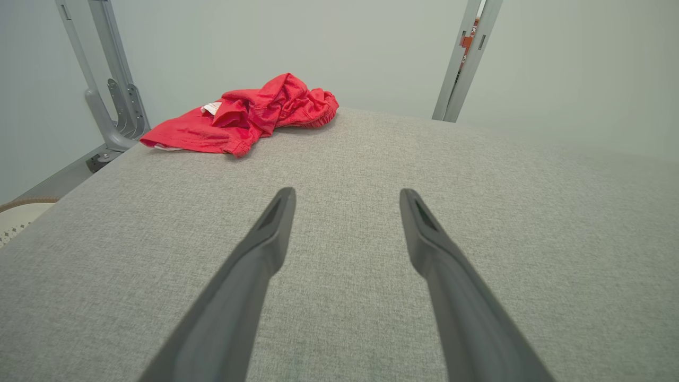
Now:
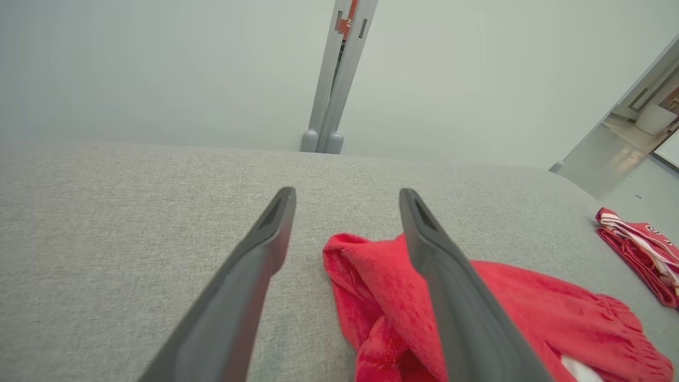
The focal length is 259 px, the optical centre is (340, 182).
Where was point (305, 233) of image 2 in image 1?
[440, 139]
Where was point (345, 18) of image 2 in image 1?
[467, 35]
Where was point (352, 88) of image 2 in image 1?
[470, 90]
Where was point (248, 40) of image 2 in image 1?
[394, 55]
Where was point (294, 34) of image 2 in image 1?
[427, 50]
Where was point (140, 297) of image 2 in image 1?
[362, 142]
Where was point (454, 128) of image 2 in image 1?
[572, 130]
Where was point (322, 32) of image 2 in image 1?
[449, 46]
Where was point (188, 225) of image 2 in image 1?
[376, 127]
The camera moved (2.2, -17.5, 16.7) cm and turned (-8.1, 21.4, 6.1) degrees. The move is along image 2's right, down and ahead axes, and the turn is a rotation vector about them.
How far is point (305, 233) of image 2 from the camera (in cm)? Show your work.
Same point in image 1: (440, 139)
Lens distortion: small
Without the rotation = (440, 139) rotated by (8.1, -21.4, -6.1) degrees = (334, 99)
Disparity in y = 99 - 233 = -134 px
Pixels from centre = 99 - 182 = -83 px
Depth = (focal length · move down - pixels from centre · move ahead) / disparity = (259 · (-17.5) - (-83) · 16.7) / (-134) = (-4532.5 - (-1386.1)) / (-134) = -3146.4 / (-134) = 23.5 cm
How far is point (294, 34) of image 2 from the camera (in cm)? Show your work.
Same point in image 1: (427, 50)
Lens distortion: small
Without the rotation = (427, 50) rotated by (8.1, -21.4, -6.1) degrees = (313, 3)
Disparity in y = 3 - 34 = -31 px
Pixels from centre = 3 - 182 = -179 px
Depth = (focal length · move down - pixels from centre · move ahead) / disparity = (259 · (-17.5) - (-179) · 16.7) / (-31) = (-4532.5 - (-2989.3)) / (-31) = -1543.2 / (-31) = 49.8 cm
